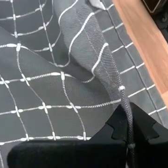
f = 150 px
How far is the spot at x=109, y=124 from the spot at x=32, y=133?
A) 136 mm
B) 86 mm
A) 136 mm

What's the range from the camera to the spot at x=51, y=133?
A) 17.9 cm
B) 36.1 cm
A) 17.9 cm

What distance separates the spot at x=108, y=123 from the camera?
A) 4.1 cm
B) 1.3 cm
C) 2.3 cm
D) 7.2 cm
D) 7.2 cm

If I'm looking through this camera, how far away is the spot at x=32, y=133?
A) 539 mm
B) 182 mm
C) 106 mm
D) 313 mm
B) 182 mm

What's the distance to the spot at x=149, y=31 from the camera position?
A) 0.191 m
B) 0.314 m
A) 0.191 m

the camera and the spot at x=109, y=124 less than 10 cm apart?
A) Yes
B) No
A) Yes

